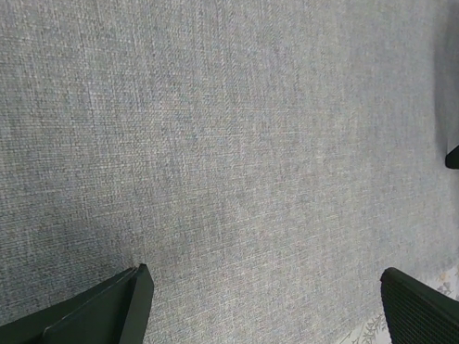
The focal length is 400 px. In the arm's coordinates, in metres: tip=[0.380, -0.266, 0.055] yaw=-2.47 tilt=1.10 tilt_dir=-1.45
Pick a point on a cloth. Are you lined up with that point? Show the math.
Cloth: pixel (198, 134)
Spot straight below the gripper: (198, 263)
Offset right in the image ≈ -0.002 m
Offset up in the image ≈ 0.057 m
Image right, in the arm's axes = (cos(yaw), sin(yaw)) = (cos(-2.47), sin(-2.47)) = (-0.783, -0.622)
Image up, in the arm's axes = (-sin(yaw), cos(yaw)) = (0.622, -0.783)
Move = offset right · image right + offset up · image up = -0.002 · (-0.783, -0.622) + 0.057 · (0.622, -0.783) = (0.037, -0.043) m
Goal = tip + move = (0.380, -0.266) + (0.037, -0.043) = (0.417, -0.309) m
Distance to move = √(0.037² + (-0.043)²) = 0.057 m
Lined up (within 0.02 m)? 0.057 ≥ 0.02, so no
